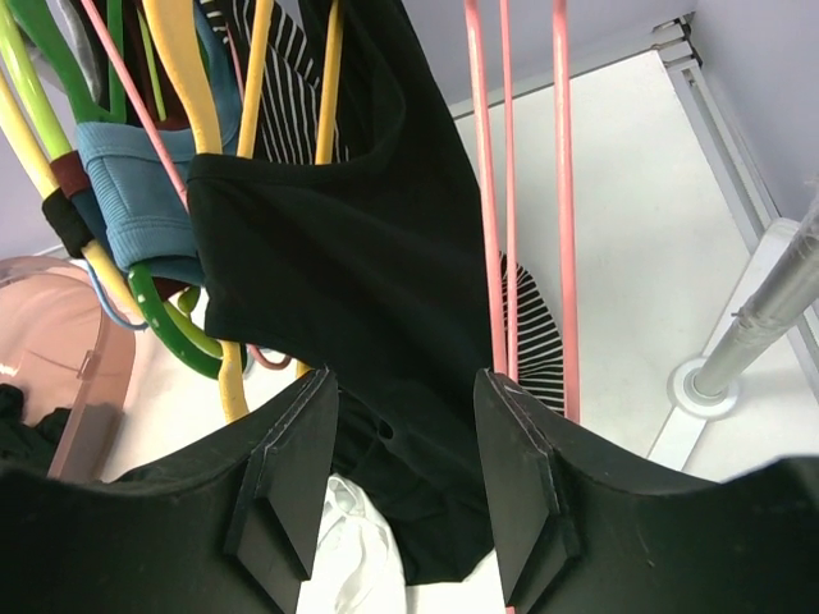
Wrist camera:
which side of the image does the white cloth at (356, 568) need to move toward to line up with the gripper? Right.
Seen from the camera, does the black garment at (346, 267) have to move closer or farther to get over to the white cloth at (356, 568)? Farther.
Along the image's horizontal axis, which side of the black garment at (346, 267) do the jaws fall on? Right.
